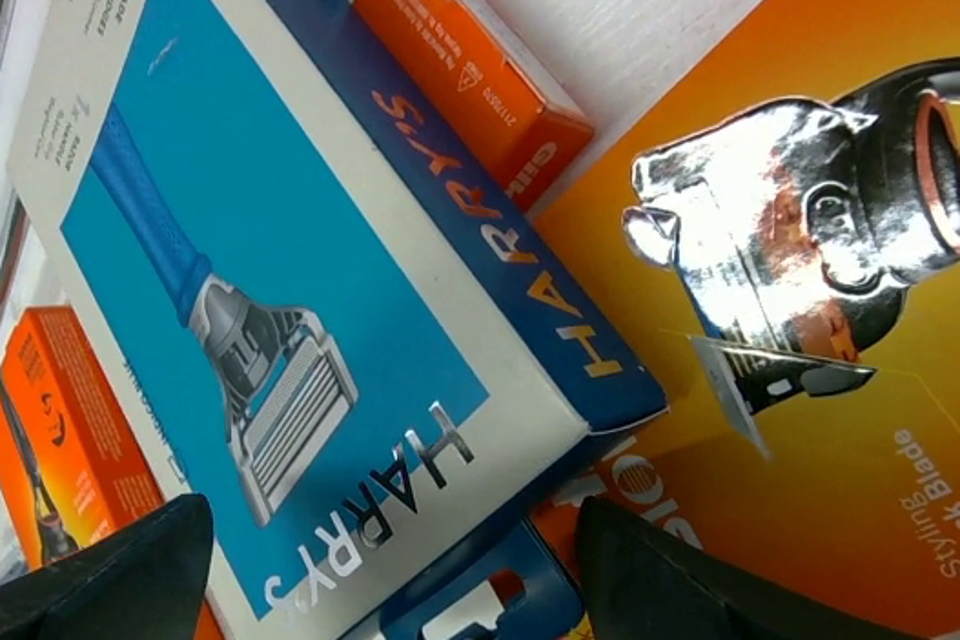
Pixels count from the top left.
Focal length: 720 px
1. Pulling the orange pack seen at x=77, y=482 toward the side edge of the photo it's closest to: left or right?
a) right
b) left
b) left
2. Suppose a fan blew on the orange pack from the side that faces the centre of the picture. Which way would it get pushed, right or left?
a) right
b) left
b) left
